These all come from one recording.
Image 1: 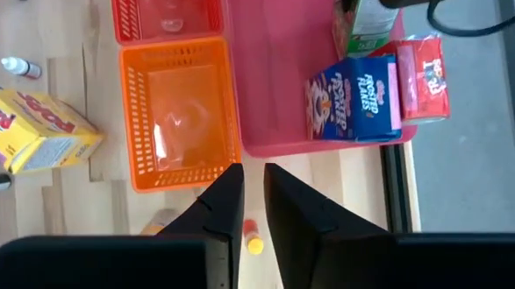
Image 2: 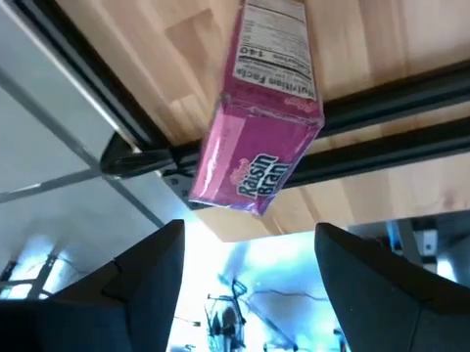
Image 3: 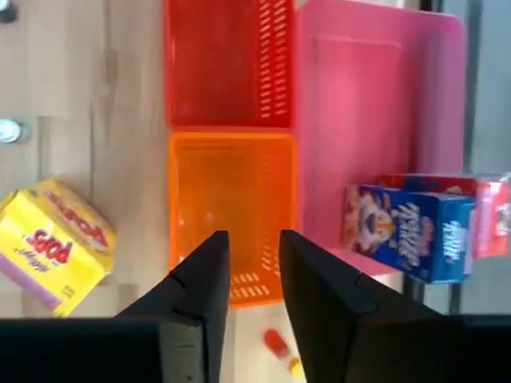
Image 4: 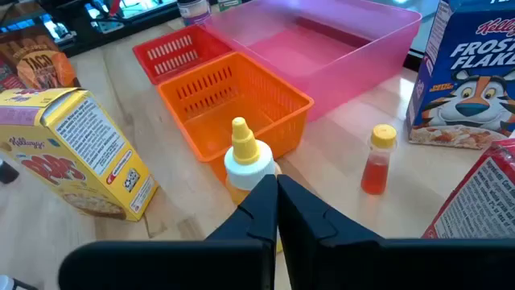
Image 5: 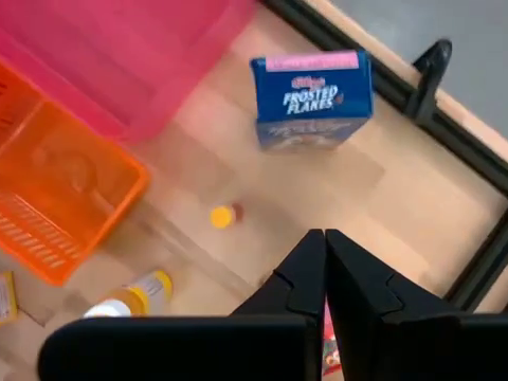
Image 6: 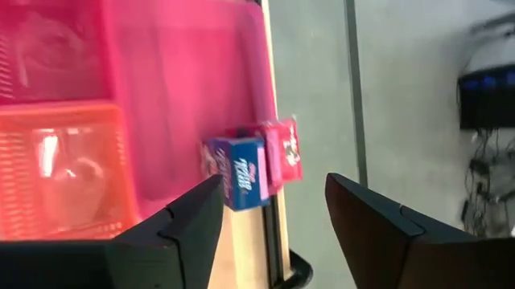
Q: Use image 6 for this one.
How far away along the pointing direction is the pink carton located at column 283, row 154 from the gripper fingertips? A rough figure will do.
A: 17 cm
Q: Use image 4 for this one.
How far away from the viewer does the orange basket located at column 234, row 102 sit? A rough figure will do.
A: 34 cm
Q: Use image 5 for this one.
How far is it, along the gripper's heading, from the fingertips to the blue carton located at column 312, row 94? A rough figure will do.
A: 11 cm
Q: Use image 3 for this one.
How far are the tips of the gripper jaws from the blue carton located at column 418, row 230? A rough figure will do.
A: 24 cm
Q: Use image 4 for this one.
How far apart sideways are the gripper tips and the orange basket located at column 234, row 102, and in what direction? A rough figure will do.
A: left by 4 cm
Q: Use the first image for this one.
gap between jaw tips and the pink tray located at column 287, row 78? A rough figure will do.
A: 27 cm
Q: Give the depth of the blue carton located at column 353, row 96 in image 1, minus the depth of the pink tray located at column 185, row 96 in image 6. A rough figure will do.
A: -13 cm
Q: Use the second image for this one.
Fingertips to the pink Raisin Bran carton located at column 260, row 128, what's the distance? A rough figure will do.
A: 4 cm
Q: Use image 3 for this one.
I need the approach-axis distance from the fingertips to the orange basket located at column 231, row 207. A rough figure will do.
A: 23 cm
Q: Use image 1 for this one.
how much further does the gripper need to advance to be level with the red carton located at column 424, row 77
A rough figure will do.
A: 14 cm
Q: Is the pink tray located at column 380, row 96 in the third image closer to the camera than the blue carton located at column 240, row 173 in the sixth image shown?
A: no
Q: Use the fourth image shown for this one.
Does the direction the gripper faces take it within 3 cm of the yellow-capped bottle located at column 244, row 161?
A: yes
